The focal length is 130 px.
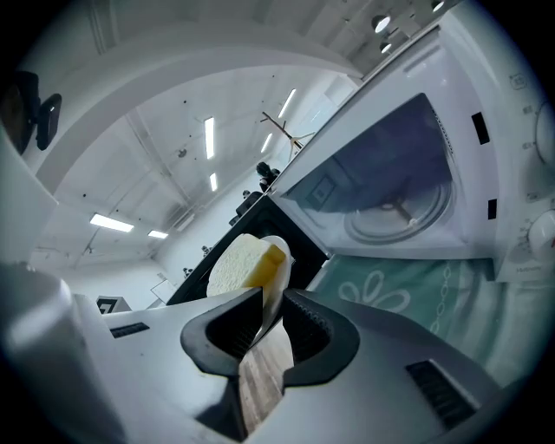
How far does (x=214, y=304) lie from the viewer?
67 millimetres

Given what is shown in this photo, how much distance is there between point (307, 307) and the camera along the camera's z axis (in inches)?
2.76

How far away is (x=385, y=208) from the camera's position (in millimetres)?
235

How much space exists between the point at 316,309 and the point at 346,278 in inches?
9.25

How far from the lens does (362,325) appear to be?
0.143ft

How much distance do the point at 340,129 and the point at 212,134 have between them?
3.00 m

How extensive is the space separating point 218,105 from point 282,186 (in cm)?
344.1

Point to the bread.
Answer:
(238, 264)

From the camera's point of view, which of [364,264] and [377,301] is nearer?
[377,301]

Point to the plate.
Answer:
(276, 278)

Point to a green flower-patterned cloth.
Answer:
(408, 290)

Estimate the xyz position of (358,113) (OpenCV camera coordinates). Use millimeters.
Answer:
(74, -96, 83)

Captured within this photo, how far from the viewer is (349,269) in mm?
258

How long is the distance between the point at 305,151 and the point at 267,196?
150 mm

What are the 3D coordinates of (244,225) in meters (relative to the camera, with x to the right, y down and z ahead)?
(-0.065, 0.007, 0.276)

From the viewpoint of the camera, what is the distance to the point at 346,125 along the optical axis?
9.9 cm

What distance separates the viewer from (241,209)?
1.24 metres

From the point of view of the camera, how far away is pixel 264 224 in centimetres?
29.0

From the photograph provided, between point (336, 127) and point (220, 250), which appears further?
point (220, 250)

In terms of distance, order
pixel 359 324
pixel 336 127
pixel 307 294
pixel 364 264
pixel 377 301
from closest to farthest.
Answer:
pixel 359 324
pixel 307 294
pixel 336 127
pixel 377 301
pixel 364 264
